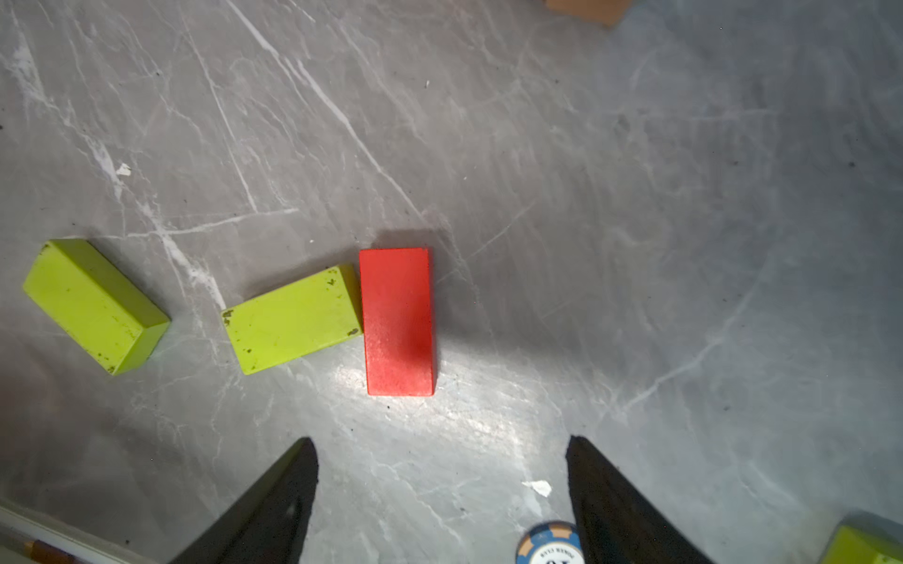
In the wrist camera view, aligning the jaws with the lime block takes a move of 6.4 centimeters left and 0.7 centimeters up.
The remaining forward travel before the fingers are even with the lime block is 5.6 centimeters.
